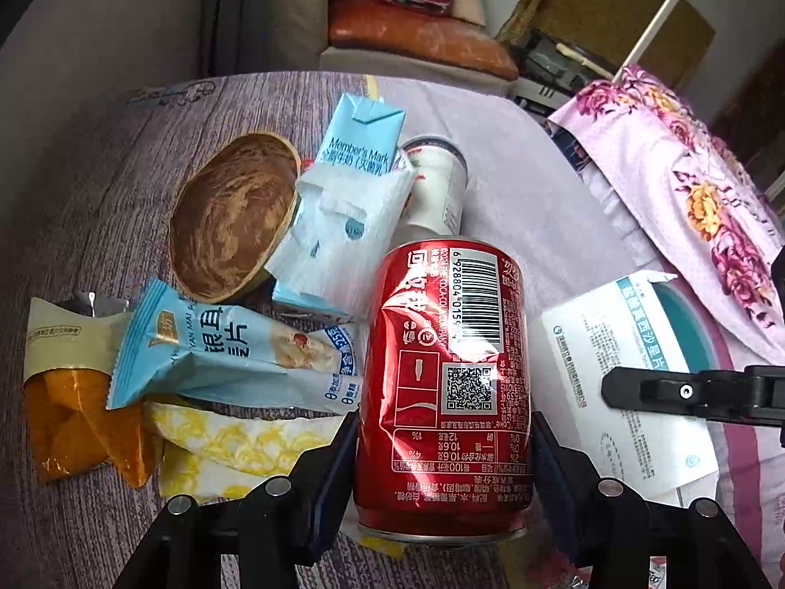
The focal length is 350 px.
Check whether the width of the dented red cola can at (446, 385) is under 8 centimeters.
yes
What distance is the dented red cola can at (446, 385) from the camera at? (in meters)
about 0.095 meters
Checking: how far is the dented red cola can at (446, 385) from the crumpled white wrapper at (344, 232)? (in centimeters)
about 7.6 centimeters
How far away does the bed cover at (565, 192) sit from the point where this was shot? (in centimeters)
about 34.8 centimeters
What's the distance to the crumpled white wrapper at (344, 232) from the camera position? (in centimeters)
about 13.1 centimeters
